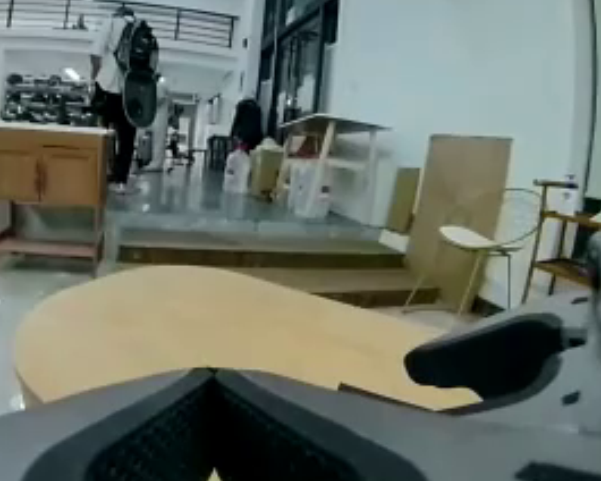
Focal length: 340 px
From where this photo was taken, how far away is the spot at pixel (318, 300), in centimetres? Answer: The spot at pixel (318, 300) sits about 68.5 centimetres away.
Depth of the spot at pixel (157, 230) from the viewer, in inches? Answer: It's about 75.9 inches away.
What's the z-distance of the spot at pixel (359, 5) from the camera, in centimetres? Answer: It's roughly 303.6 centimetres from the lens.
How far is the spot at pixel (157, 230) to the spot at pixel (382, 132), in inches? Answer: 79.1 inches
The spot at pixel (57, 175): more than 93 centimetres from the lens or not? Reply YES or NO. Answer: YES
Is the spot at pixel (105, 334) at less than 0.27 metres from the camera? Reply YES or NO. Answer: NO
